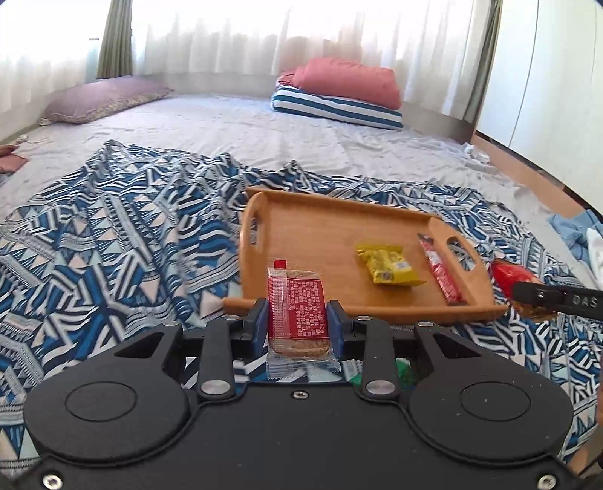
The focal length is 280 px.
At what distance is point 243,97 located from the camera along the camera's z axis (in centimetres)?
144.1

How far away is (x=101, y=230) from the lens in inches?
13.47

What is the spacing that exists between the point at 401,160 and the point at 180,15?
149.0 cm

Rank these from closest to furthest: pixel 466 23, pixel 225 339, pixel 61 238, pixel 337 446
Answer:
pixel 337 446 < pixel 225 339 < pixel 61 238 < pixel 466 23

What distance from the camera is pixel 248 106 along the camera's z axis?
1236mm

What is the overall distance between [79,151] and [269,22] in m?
1.26

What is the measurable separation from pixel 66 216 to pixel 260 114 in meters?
0.94

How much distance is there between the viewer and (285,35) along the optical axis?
1.30 meters

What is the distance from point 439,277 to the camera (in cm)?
36.8

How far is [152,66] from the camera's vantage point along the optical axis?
4.299 feet

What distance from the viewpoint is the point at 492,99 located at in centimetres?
122.5

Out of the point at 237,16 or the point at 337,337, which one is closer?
the point at 337,337

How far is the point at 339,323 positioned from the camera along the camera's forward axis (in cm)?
10.5

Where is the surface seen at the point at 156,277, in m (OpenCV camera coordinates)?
(-0.166, 0.046, 0.293)

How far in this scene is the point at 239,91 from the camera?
4.839ft

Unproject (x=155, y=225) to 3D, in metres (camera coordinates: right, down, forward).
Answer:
(-0.203, -0.017, 0.359)

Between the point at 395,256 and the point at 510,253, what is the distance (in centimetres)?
34.8

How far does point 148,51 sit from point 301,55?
0.94 meters

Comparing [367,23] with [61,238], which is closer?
[61,238]

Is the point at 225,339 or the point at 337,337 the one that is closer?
the point at 225,339

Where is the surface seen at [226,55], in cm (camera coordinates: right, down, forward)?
(-42.9, -105.6, 134.3)

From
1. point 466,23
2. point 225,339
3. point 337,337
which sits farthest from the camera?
point 466,23

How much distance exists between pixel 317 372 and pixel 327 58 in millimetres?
1513
